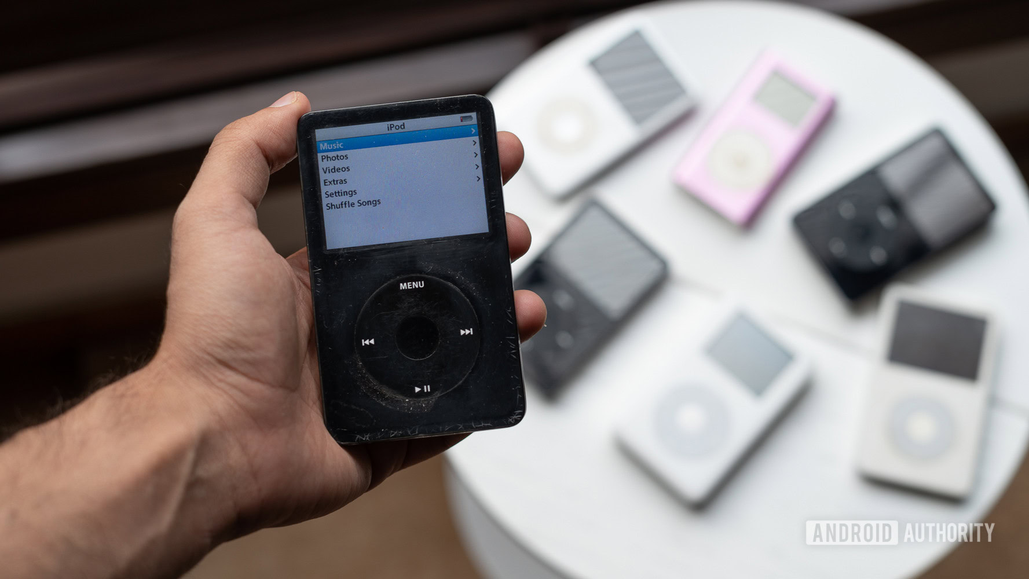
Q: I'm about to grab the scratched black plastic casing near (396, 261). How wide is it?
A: 6.8 cm
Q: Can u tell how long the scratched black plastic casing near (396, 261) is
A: 11.5 cm
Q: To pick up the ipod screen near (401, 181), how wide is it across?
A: 5.7 cm
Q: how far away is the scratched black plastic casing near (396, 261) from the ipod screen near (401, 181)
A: 2.9 cm
